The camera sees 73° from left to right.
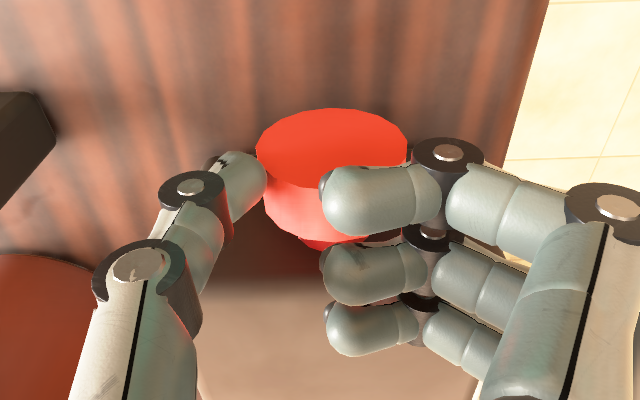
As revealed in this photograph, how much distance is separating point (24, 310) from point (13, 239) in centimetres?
4.5

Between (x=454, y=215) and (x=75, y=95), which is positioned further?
(x=75, y=95)

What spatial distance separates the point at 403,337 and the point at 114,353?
63mm

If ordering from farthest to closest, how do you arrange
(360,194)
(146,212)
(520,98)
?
(146,212)
(520,98)
(360,194)

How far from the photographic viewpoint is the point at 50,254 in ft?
0.808

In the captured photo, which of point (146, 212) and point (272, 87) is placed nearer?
point (272, 87)

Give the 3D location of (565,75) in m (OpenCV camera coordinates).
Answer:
(0.579, -0.294, 1.025)

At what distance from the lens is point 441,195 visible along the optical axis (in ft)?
0.264

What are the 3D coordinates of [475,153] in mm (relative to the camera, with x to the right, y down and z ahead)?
(30, -9, 83)

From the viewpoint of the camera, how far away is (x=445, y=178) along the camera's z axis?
79 mm

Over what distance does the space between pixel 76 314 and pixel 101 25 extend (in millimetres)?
149

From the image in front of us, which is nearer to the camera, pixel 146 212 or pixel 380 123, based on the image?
pixel 380 123

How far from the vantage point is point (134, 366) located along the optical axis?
6.7 centimetres

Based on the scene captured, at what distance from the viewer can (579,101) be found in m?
1.068

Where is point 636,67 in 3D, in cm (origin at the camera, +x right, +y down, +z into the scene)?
(73.9, -30.9, 101.4)

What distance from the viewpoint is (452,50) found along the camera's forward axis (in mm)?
175

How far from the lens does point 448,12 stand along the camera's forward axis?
0.543 ft

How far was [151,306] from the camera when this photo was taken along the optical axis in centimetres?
7.7

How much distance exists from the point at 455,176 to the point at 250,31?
0.398ft

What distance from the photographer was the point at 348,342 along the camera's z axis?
0.100m

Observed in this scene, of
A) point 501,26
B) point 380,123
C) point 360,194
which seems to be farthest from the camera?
point 501,26

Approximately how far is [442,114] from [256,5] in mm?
91

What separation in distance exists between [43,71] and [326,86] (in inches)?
4.59
